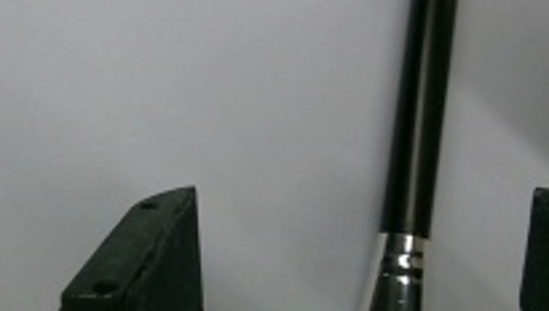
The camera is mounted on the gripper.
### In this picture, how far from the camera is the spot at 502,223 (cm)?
13.8 cm

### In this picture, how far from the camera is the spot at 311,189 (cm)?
13.9 cm

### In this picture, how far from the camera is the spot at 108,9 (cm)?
14.9 cm

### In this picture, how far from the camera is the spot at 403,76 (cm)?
14.0 cm

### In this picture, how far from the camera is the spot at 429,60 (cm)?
13.8 cm

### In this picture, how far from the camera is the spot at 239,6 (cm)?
14.9 cm

